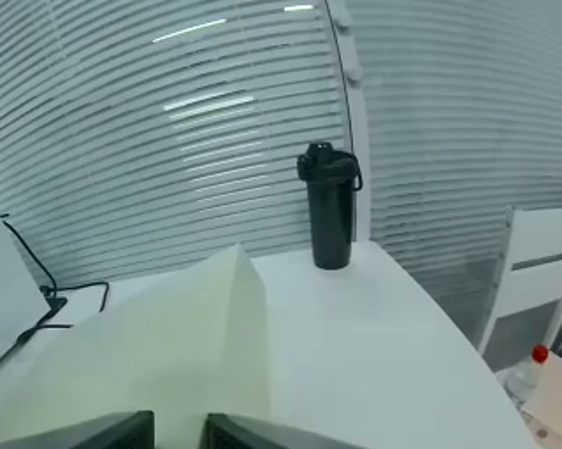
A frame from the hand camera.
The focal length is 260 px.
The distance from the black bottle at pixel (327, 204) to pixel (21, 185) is 65 cm.
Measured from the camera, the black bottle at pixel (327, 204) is 46 cm away.
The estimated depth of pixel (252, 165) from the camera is 53 cm.
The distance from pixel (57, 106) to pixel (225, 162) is 37 cm.
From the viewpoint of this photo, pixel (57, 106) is 41 cm away.
